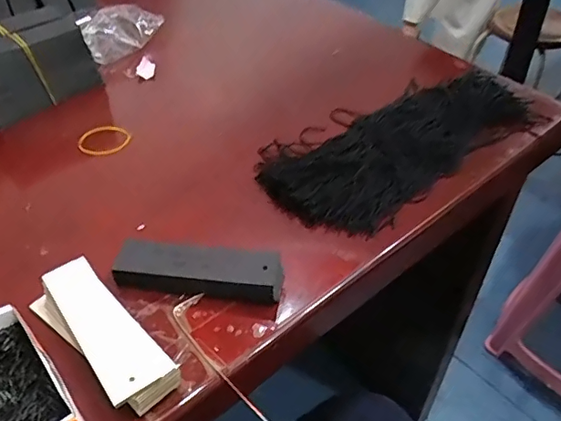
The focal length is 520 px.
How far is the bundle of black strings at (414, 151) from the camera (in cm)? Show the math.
Edges: (278, 207), (528, 101)
Real span ≈ 27.5 cm
Apparent span = √((528 − 278)² + (207 − 101)²) = 272 px
Distance from the camera = focal length × real span / apparent span = 520 × 27.5 / 272 = 52.6 cm
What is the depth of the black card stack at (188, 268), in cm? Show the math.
Edges: (112, 265), (284, 279)
Real span ≈ 13.2 cm
Apparent span = √((284 − 112)² + (279 − 265)²) = 173 px
Distance from the camera = focal length × real span / apparent span = 520 × 13.2 / 173 = 39.7 cm
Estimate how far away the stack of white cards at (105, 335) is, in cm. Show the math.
Edges: (48, 272), (159, 402)
Real span ≈ 11.8 cm
Apparent span = √((159 − 48)² + (402 − 272)²) = 171 px
Distance from the camera = focal length × real span / apparent span = 520 × 11.8 / 171 = 35.9 cm
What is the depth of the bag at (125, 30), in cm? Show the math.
Edges: (89, 52), (161, 16)
Real span ≈ 10.2 cm
Apparent span = √((161 − 89)² + (52 − 16)²) = 80 px
Distance from the camera = focal length × real span / apparent span = 520 × 10.2 / 80 = 66.3 cm
